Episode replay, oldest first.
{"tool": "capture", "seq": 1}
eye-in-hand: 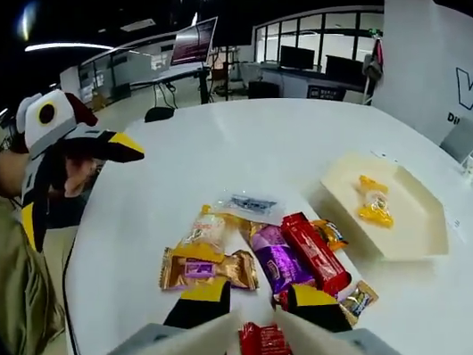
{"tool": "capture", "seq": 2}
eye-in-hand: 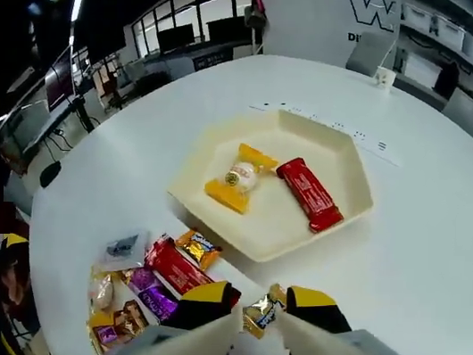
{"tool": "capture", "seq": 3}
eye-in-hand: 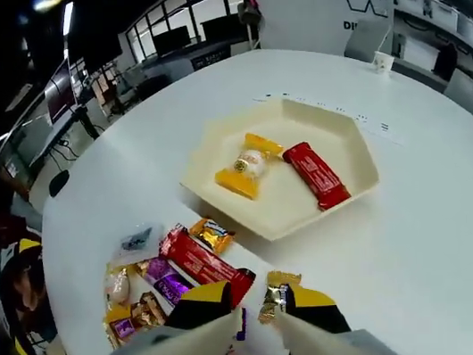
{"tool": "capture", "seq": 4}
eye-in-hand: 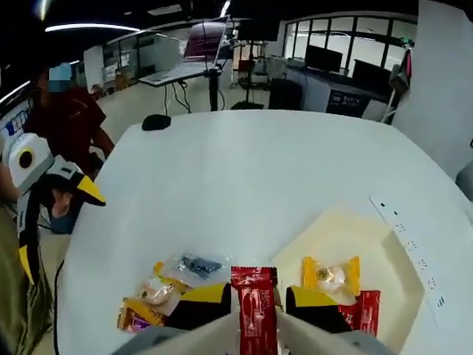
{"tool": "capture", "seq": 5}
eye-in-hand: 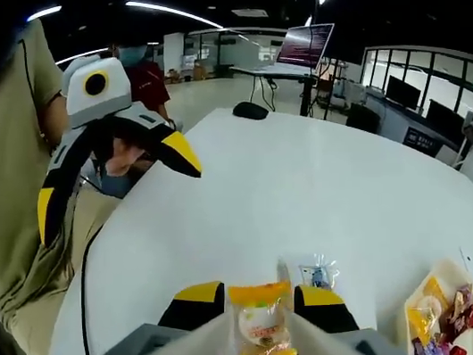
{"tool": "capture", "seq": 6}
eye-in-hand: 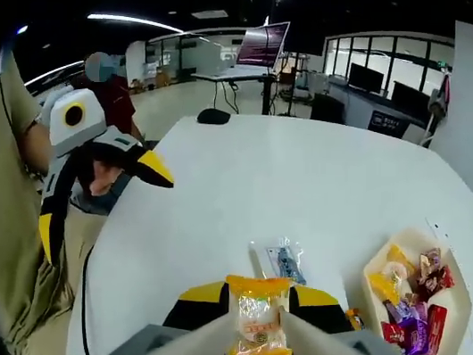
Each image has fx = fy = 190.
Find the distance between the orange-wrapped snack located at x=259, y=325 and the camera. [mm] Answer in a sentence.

Judging by eye, the orange-wrapped snack located at x=259, y=325 is 98 mm from the camera.

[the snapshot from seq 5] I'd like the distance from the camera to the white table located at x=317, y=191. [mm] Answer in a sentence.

The image puts the white table located at x=317, y=191 at a depth of 248 mm.

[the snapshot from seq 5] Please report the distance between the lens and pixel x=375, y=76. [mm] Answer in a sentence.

From where the picture was taken, pixel x=375, y=76 is about 3625 mm away.

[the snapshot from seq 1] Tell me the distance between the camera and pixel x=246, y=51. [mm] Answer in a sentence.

Looking through the camera, pixel x=246, y=51 is about 4155 mm away.

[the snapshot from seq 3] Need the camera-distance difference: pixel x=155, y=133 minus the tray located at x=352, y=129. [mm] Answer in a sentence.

How much farther pixel x=155, y=133 is than the tray located at x=352, y=129 from the camera: 153 mm.

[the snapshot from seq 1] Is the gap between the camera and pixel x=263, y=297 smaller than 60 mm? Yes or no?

No.

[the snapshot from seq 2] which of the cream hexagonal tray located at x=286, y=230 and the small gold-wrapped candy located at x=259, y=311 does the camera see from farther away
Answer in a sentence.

Out of the cream hexagonal tray located at x=286, y=230 and the small gold-wrapped candy located at x=259, y=311, the one further from the camera is the cream hexagonal tray.

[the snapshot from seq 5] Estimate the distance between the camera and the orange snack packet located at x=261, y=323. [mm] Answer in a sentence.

From the lens, the orange snack packet located at x=261, y=323 is about 99 mm away.

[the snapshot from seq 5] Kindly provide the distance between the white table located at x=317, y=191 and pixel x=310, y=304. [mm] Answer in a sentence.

The real-world distance between the white table located at x=317, y=191 and pixel x=310, y=304 is approximately 196 mm.

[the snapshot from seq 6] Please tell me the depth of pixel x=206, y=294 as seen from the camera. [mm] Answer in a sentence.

In camera coordinates, pixel x=206, y=294 has a depth of 81 mm.

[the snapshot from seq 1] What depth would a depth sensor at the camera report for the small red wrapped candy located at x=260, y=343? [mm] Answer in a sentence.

From the lens, the small red wrapped candy located at x=260, y=343 is about 91 mm away.

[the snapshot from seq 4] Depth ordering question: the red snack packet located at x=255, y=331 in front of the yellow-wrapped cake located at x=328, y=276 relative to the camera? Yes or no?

Yes.

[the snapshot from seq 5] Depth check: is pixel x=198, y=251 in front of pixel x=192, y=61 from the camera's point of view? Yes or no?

Yes.

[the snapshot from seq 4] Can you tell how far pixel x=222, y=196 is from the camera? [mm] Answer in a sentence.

Pixel x=222, y=196 lies at roughly 296 mm from the camera.

